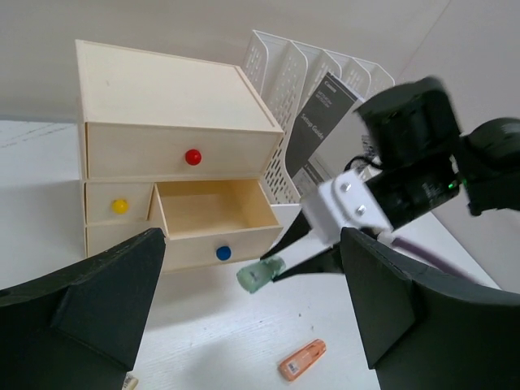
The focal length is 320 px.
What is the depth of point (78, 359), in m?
0.081
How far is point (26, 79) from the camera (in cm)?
56.4
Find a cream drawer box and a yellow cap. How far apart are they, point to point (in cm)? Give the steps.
Cream drawer box: pixel (154, 107), depth ≈ 34.7 cm
Yellow cap: pixel (119, 205), depth ≈ 38.5 cm
Offset across the image ≈ 12.1 cm
Depth offset = 38.5 - 34.7 = 3.8 cm
Straight-line distance = √(offset across the image² + depth offset²) = √(12.1² + 3.8²) = 12.7 cm
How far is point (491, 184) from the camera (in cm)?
26.4
